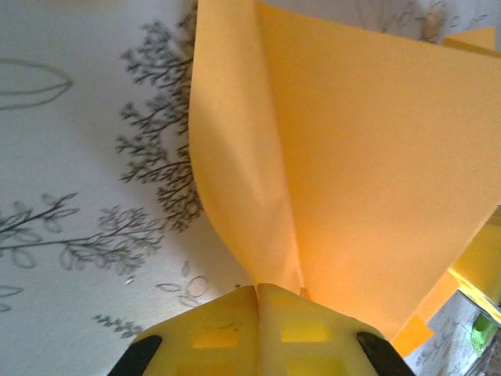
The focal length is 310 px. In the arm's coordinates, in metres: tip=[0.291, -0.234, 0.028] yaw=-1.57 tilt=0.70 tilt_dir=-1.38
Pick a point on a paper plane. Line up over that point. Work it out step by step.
Paper plane: at (360, 157)
Where the gripper would land: (236, 282)
Gap right in the image: about 0.032 m
Gap up in the image: about 0.041 m
Image right, in the arm's axes = (cos(yaw), sin(yaw)) = (cos(-1.57), sin(-1.57)) = (0.001, -1.000)
Image up, in the arm's axes = (-sin(yaw), cos(yaw)) = (1.000, 0.001)
Move = gap right * image right + gap up * image up = 0.032 * (0.001, -1.000) + 0.041 * (1.000, 0.001) = (0.041, -0.032) m
Goal = tip + move = (0.291, -0.234) + (0.041, -0.032) = (0.332, -0.266) m
Distance to move = sqrt(0.041^2 + (-0.032)^2) = 0.052 m
Lined up already (within 0.02 m)? 0.052 >= 0.02, so no
